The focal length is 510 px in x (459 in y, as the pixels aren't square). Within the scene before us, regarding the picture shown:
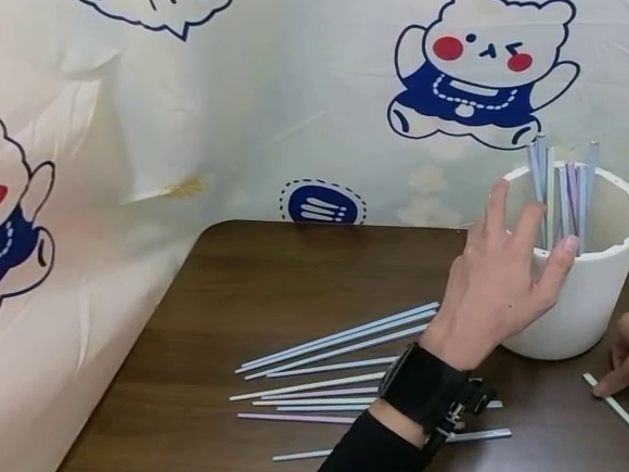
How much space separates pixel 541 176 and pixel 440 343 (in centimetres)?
23.2

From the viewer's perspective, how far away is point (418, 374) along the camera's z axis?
1.238 ft

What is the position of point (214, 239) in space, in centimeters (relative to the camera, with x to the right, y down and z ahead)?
(-14.3, 0.5, 83.2)

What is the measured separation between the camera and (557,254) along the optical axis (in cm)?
39.0

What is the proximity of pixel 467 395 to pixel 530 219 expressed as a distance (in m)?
0.171

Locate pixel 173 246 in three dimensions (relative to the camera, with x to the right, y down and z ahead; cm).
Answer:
(-18.8, 1.6, 78.9)

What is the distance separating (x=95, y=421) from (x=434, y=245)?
1.522 feet

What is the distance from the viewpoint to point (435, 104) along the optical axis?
1.803ft

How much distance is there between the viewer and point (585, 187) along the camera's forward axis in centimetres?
47.3

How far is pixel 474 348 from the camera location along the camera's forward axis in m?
0.381

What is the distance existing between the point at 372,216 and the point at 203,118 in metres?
0.266

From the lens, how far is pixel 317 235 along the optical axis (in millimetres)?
800

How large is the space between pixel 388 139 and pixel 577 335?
33.6 centimetres

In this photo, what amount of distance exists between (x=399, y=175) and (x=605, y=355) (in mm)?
358

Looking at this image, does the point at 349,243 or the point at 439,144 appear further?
the point at 349,243

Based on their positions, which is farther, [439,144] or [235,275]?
[235,275]

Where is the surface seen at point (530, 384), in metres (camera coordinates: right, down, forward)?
(0.239, 0.190, 0.537)

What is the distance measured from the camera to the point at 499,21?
0.448m

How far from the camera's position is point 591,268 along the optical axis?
412 mm

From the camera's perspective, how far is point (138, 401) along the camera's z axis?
64.0 cm

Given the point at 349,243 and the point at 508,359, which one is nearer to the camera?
the point at 508,359
